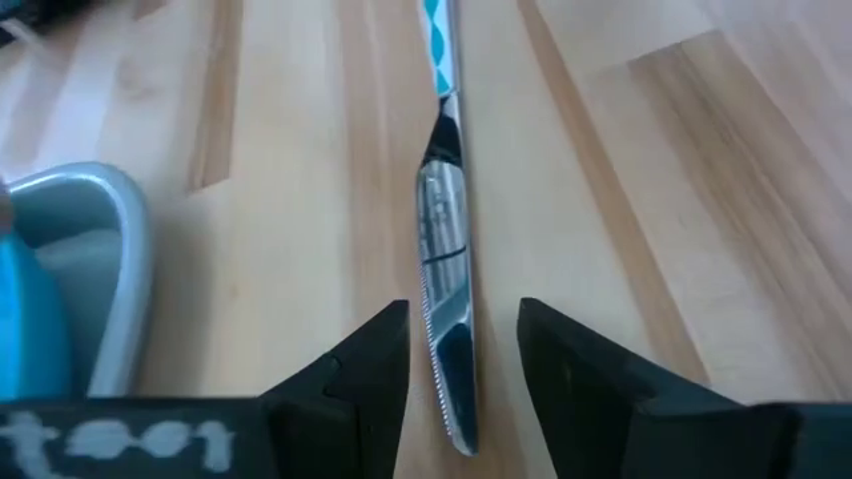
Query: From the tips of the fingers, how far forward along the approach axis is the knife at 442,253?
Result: 1.9 centimetres in the pointing direction.
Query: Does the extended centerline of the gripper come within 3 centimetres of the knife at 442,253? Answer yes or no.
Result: yes
